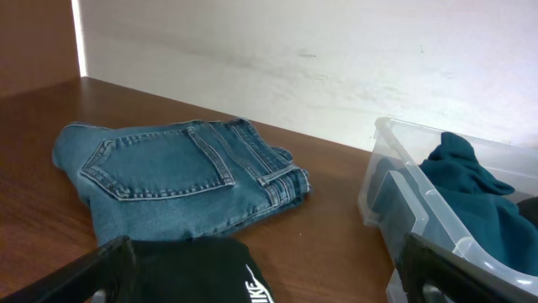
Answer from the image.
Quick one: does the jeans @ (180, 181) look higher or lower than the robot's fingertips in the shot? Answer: higher
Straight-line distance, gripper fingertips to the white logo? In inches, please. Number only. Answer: 6.3
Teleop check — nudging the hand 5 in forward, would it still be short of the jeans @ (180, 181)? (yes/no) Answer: yes
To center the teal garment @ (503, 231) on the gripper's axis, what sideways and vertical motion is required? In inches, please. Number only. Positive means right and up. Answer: 9.3, -4.8
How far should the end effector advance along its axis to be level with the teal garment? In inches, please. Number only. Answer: 5.5
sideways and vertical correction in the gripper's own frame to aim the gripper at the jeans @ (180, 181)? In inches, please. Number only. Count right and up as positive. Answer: -4.0, -3.7
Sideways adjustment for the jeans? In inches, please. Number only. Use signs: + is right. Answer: -4.0
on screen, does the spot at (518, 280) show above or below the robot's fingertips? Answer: below
